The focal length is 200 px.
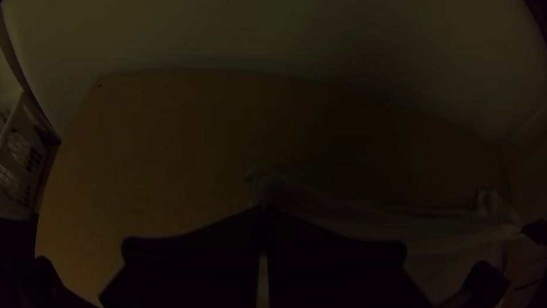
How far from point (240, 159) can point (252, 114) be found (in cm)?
6.5

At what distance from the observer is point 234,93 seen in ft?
0.858

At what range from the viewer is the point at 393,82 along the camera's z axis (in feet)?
1.002

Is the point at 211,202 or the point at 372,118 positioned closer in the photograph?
the point at 211,202

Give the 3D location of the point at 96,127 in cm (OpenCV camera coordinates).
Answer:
(-24.3, -3.8, 20.1)

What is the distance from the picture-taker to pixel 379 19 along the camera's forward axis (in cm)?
20.6

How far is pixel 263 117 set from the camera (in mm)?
248

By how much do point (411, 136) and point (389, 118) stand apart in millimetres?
51

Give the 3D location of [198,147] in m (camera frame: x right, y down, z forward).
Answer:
(-0.082, -0.008, 0.214)

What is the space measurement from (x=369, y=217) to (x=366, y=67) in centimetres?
23.2

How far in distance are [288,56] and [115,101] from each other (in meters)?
0.268

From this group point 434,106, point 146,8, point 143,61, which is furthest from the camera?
point 434,106

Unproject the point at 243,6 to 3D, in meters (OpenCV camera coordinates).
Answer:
(-0.035, -0.184, 0.203)

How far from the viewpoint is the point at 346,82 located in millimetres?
315

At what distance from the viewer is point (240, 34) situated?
0.240m

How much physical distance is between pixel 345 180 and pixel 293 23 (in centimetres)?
20.8

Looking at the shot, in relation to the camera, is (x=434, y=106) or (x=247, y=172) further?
(x=434, y=106)

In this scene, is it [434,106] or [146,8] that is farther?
[434,106]

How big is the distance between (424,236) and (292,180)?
17.5 cm

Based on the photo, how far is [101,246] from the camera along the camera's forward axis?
0.449 feet

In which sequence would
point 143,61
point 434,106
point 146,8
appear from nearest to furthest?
point 146,8 → point 143,61 → point 434,106

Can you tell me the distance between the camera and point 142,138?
207mm

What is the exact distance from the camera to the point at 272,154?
22.3cm
